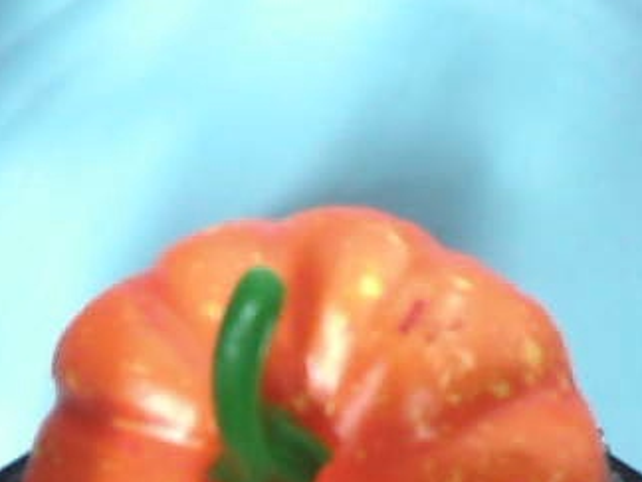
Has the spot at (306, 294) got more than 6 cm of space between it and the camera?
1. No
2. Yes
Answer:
2
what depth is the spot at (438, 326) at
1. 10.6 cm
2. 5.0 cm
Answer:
1
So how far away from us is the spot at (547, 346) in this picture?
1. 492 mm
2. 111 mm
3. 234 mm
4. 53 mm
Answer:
2
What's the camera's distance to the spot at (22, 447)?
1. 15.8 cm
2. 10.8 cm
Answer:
1
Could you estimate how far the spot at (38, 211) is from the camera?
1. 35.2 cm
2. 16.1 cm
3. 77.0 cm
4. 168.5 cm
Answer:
2
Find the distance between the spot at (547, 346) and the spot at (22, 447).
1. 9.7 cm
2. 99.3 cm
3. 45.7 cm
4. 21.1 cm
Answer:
1
